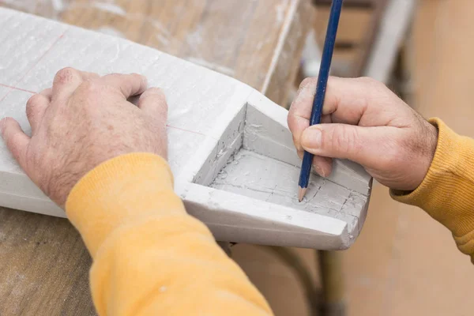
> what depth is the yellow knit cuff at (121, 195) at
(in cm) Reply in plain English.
The z-distance from the camera to the yellow knit cuff at (121, 195) is 64cm.
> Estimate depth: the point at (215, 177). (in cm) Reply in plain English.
The point at (215, 177) is at a depth of 76cm.
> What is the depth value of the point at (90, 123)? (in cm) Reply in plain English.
Measured from the camera, the point at (90, 123) is 68cm away.
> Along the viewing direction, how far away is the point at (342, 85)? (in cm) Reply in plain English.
Judging by eye, the point at (342, 85) is 73cm from the camera.
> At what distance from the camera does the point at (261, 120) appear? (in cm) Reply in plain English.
The point at (261, 120) sits 76cm from the camera.
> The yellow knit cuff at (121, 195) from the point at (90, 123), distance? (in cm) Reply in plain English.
The yellow knit cuff at (121, 195) and the point at (90, 123) are 8cm apart.
